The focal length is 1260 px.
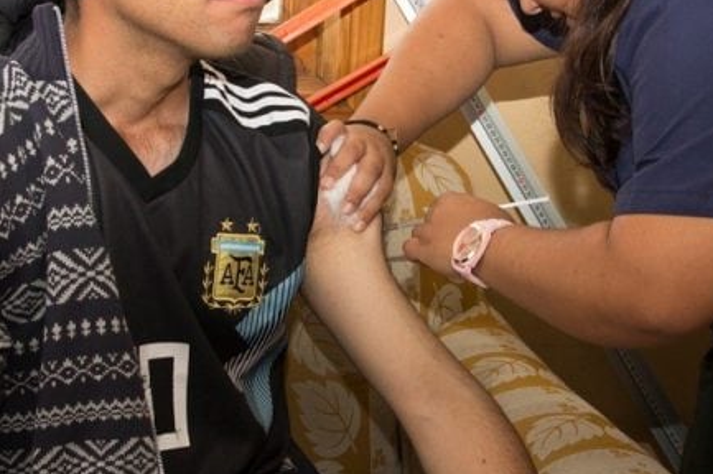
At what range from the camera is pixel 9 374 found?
131 cm

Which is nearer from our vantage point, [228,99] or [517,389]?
[228,99]

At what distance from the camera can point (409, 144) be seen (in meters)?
1.77

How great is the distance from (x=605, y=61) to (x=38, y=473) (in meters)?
0.72

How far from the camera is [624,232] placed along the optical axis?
1247 mm

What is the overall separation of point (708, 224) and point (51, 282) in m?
0.64

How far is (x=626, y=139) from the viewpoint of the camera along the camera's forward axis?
4.66 feet

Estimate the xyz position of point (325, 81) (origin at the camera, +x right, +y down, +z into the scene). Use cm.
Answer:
(-6, -28, 227)

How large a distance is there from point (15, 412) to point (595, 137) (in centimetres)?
70

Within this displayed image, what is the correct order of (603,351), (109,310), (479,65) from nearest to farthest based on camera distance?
(109,310) → (479,65) → (603,351)

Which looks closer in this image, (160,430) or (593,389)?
(160,430)

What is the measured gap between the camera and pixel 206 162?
4.67 ft

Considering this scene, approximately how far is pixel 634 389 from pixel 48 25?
4.19 feet

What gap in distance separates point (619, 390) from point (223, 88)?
1369 millimetres

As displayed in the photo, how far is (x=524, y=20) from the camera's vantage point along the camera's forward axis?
176cm

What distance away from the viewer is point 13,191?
4.16ft

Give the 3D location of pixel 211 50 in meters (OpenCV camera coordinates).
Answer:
(-0.16, -0.20, 1.36)

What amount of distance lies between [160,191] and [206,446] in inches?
11.3

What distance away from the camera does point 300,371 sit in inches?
78.7

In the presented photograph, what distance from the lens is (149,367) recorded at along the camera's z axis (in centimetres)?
136

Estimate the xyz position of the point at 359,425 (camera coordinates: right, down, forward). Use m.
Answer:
(0.01, 0.30, 2.01)

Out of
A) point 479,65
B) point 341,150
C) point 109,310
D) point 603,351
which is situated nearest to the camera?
point 109,310
